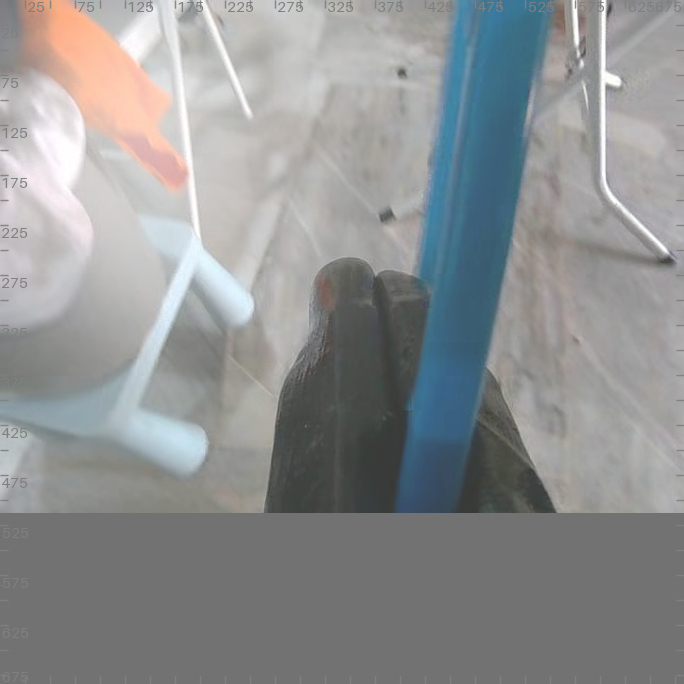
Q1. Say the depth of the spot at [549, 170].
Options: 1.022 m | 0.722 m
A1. 1.022 m

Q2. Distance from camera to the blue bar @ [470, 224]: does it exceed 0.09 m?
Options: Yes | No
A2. No

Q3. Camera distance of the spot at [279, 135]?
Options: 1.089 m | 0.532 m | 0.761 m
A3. 1.089 m

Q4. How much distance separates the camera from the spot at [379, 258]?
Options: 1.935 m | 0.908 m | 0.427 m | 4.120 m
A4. 0.908 m

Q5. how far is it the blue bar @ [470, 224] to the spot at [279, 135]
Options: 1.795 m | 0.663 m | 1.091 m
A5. 1.091 m

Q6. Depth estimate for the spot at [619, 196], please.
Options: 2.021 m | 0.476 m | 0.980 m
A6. 0.980 m

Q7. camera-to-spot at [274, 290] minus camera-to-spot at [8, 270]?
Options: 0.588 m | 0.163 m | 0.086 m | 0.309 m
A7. 0.588 m

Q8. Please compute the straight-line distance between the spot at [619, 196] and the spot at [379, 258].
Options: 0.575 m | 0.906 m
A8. 0.575 m

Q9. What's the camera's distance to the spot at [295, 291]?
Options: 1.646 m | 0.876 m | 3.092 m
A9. 0.876 m

